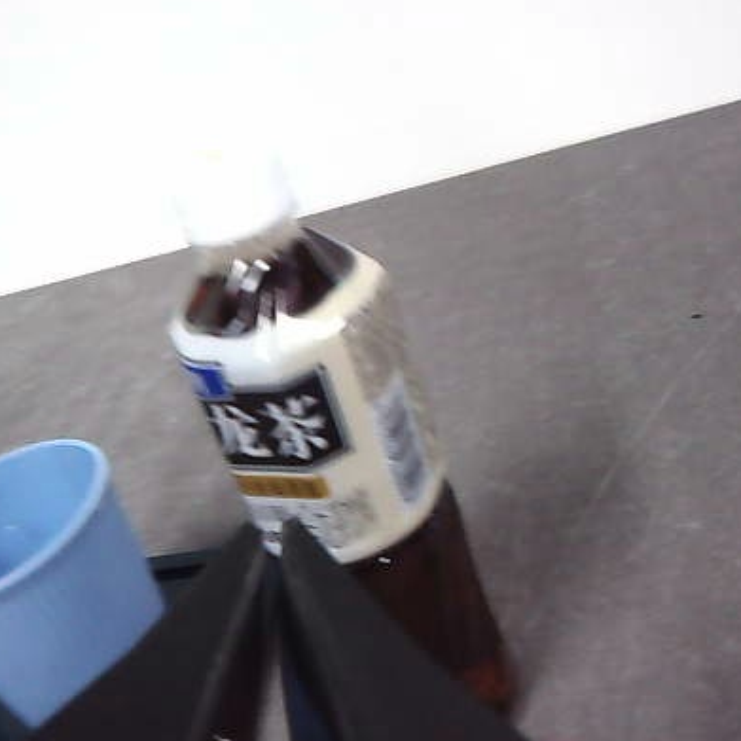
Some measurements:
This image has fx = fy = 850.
- closer_to_gripper the white cap or the bottle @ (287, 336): bottle
